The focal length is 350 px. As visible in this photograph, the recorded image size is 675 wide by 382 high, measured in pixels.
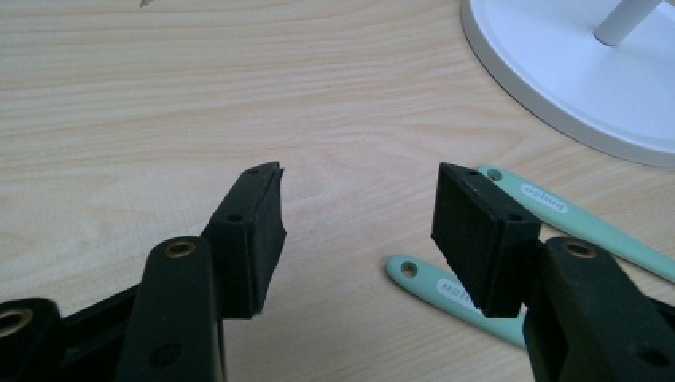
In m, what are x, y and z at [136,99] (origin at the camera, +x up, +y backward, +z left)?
(0.045, -0.170, 0.099)

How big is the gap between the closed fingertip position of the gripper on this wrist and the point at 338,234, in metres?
0.04

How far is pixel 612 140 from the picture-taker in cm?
19.8

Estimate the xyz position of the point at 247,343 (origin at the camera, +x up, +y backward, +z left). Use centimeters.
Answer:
(-5.5, -12.5, 3.3)

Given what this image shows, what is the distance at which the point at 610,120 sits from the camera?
0.20 meters

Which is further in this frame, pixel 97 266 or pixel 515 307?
pixel 97 266

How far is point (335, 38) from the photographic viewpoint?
0.22m

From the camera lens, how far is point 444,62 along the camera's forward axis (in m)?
0.22

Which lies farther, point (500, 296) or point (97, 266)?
point (97, 266)

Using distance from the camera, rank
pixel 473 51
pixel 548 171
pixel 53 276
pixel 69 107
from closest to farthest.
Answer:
1. pixel 53 276
2. pixel 69 107
3. pixel 548 171
4. pixel 473 51

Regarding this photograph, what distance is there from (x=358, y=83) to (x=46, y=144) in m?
0.15

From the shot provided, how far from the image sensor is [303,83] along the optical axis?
0.19 meters

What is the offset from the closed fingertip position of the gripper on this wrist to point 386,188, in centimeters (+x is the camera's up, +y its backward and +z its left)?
(0.3, -5.6, -1.4)

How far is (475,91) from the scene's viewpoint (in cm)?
21.3

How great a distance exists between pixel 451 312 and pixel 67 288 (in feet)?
0.47

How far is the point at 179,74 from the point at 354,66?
9.8 centimetres

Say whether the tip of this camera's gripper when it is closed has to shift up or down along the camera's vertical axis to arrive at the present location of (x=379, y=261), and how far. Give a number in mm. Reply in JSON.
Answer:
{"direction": "down", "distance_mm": 28}

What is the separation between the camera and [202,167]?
0.515ft

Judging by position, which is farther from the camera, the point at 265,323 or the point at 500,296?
the point at 265,323

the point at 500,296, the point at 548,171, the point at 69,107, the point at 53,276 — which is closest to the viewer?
the point at 500,296

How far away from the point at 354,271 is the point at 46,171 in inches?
5.36

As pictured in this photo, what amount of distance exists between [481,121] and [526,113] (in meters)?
0.03

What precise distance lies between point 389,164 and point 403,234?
0.124 ft

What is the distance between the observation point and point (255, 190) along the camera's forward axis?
0.09m

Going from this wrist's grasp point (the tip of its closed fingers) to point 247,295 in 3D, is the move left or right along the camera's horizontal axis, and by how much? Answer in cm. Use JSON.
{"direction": "left", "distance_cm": 3.0}

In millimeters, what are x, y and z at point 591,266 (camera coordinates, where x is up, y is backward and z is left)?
(-15, -66, -49)

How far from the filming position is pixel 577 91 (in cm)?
21.3
